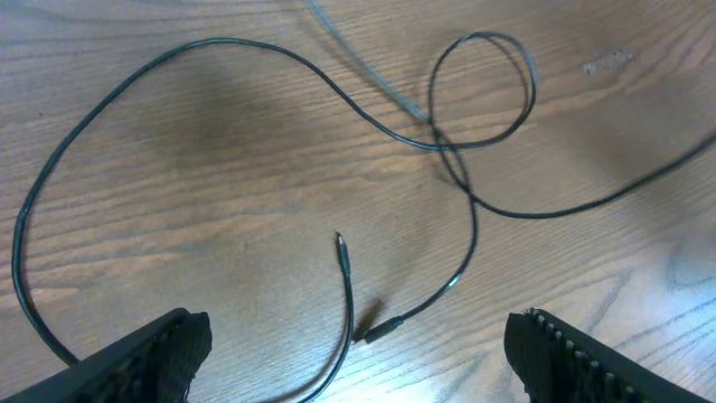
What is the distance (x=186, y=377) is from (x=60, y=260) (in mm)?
265

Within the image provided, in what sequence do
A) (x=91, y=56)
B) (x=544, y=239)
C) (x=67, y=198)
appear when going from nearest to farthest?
(x=67, y=198) → (x=91, y=56) → (x=544, y=239)

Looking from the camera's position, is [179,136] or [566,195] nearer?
[179,136]

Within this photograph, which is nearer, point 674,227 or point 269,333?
point 269,333

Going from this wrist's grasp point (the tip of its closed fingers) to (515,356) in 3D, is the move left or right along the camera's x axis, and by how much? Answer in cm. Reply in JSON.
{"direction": "right", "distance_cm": 3.8}

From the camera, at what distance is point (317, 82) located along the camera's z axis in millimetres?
351

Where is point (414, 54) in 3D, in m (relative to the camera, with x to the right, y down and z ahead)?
(0.057, -0.156, 0.384)

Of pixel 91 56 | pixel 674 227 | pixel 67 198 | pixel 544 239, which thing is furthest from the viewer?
pixel 674 227

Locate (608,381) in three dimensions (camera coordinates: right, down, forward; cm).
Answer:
(4.3, 3.1, 6.3)

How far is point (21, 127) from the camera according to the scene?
0.286 metres

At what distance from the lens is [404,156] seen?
354 mm

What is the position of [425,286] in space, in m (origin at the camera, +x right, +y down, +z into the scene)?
(0.059, 0.076, 0.330)

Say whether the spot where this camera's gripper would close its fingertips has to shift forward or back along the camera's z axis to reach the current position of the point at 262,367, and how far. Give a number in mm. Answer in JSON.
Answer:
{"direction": "forward", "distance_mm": 190}

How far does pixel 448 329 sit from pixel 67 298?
0.305 m

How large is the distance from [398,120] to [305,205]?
0.127m

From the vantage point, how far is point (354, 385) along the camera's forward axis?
297 mm

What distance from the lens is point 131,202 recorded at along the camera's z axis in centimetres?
29.1

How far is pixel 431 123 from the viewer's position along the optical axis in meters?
0.369

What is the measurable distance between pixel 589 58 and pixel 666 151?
0.476 feet

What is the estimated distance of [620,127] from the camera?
0.426 meters

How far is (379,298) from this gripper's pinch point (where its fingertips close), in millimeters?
229

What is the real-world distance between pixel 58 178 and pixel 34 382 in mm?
148

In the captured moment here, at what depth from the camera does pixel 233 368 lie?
0.281 meters

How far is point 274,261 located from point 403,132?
173 millimetres

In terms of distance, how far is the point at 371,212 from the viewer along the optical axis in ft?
1.096

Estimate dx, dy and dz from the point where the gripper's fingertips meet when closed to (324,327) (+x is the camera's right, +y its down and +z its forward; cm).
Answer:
(-2.9, 7.1, 20.7)

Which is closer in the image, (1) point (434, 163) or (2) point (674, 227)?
(1) point (434, 163)
